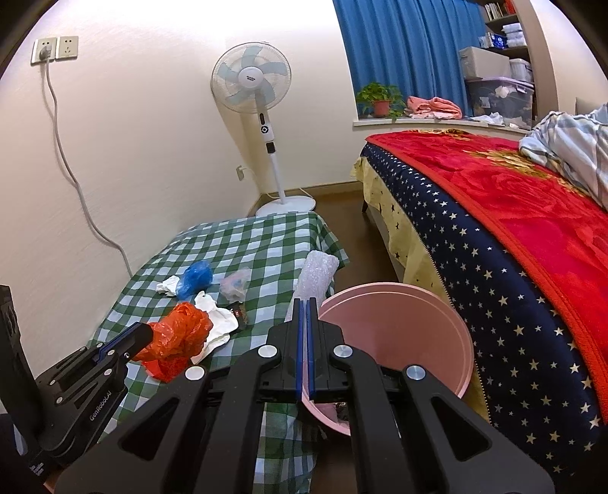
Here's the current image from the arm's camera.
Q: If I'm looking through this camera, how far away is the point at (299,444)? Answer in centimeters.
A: Maybe 23.7 centimeters.
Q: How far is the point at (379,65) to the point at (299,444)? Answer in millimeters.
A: Around 2469 millimeters, point to point.
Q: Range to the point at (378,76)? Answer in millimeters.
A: Roughly 1613 millimeters from the viewpoint.
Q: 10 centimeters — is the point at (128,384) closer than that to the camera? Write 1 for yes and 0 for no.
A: 0
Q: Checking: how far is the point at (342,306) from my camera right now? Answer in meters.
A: Roughly 0.372 meters.
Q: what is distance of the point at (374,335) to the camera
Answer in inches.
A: Roughly 15.9 inches from the viewpoint.
